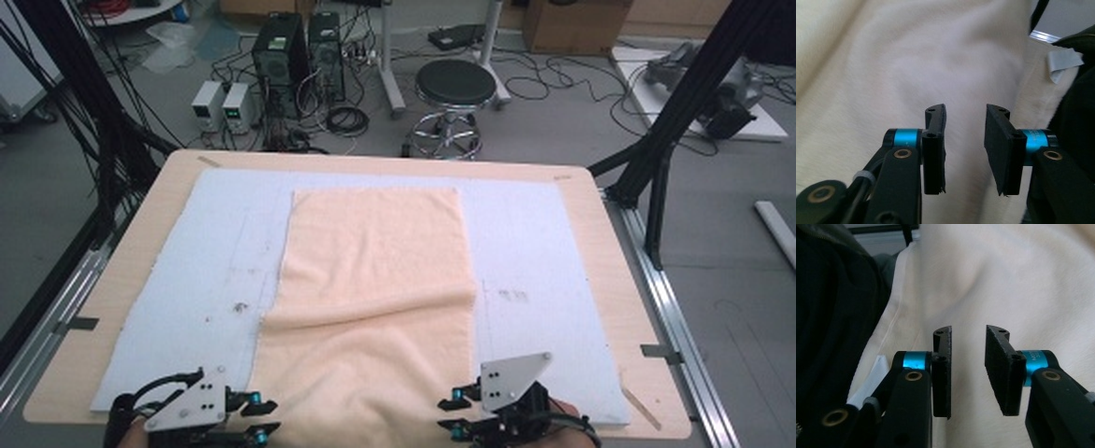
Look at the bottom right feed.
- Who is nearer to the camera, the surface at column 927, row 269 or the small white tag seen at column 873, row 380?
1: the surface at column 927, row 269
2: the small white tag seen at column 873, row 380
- 2
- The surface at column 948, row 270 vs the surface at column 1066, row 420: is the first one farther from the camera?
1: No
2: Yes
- 2
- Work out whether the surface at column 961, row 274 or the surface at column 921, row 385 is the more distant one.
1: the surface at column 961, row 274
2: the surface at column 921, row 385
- 1
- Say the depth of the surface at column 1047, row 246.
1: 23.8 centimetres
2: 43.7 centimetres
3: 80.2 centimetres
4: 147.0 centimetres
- 1
